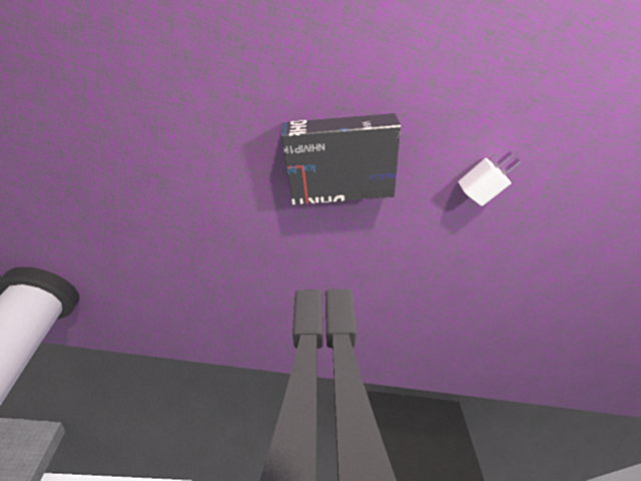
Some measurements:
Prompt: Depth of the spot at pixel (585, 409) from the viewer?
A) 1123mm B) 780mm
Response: B)

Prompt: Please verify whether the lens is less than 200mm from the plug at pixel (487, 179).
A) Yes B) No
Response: B)

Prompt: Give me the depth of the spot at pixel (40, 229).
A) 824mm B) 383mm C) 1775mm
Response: B)

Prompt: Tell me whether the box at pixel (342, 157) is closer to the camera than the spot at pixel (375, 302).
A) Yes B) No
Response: A)

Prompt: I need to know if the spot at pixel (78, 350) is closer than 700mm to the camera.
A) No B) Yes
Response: A)

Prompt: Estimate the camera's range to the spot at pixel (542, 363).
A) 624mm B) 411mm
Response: A)

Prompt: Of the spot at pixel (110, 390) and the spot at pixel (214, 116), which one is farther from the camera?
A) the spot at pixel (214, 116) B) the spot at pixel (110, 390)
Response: B)

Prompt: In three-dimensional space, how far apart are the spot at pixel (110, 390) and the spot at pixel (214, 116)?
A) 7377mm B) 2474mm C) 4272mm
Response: B)

